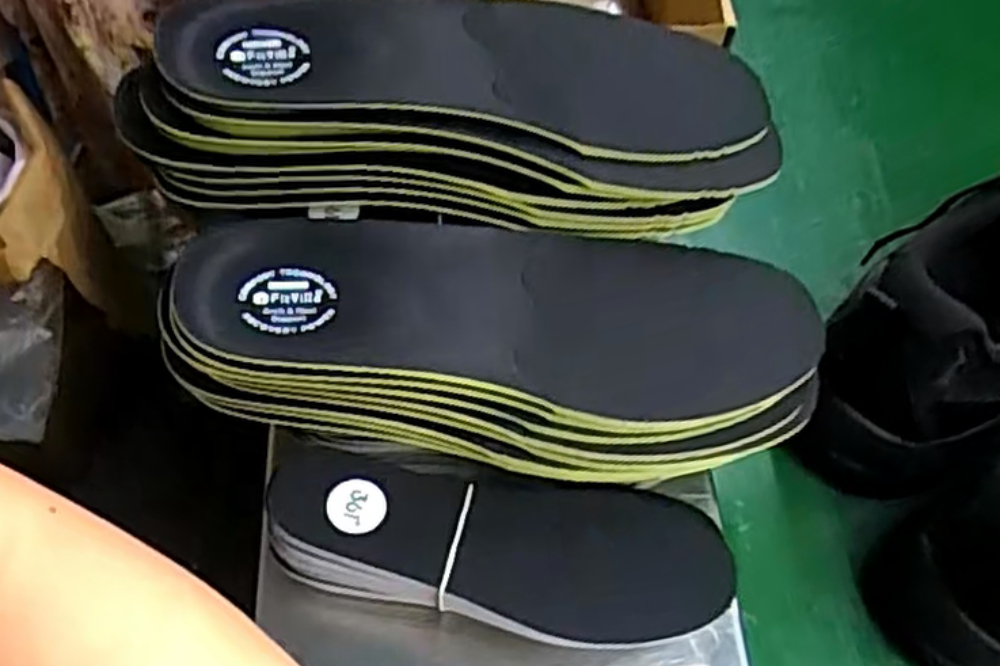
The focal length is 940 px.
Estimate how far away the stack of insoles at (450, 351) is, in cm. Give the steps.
Endpoints: (157, 321), (818, 380)
Actual size ≈ 30.5 cm
Apparent size = √((818 - 157)² + (380 - 321)²) = 664 px
Depth = focal length × actual size / apparent size = 940 × 30.5 / 664 = 43.2 cm
